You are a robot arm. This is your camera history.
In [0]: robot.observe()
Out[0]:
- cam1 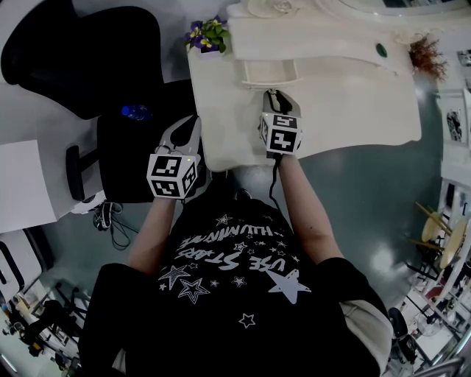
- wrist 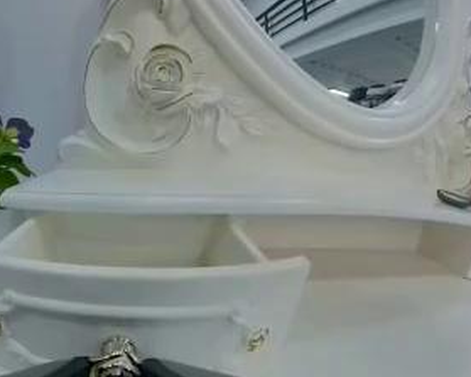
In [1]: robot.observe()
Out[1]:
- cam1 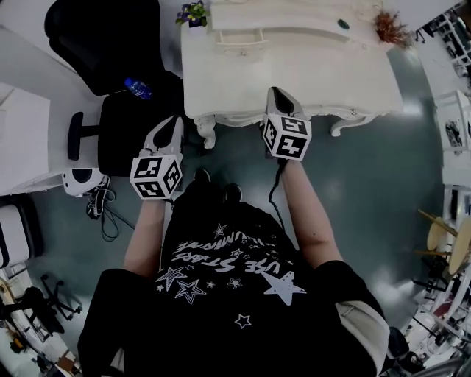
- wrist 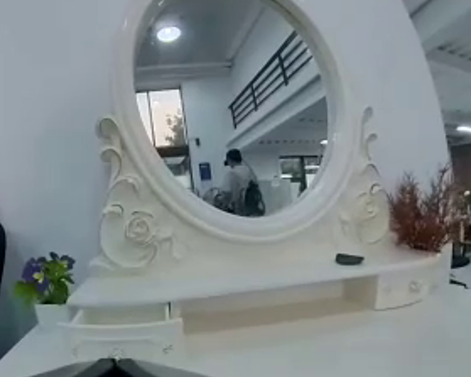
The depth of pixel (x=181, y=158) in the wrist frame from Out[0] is two hundred eighty millimetres.
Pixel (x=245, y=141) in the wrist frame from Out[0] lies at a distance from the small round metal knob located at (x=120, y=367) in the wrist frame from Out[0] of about two hundred sixty millimetres.
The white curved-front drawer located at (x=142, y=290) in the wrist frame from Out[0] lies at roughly ninety-six millimetres from the camera.
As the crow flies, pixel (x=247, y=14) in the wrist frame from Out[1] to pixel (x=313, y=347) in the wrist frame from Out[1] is seven hundred thirty-nine millimetres.
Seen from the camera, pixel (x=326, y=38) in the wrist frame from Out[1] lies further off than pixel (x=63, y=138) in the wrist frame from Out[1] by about one hundred twelve millimetres.
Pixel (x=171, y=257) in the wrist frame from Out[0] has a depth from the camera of one hundred seventy-four millimetres.
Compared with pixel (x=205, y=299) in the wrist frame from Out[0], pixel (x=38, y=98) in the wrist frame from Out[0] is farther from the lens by one hundred seventy-four millimetres.
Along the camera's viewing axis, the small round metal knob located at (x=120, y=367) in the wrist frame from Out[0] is eighty-four millimetres out.
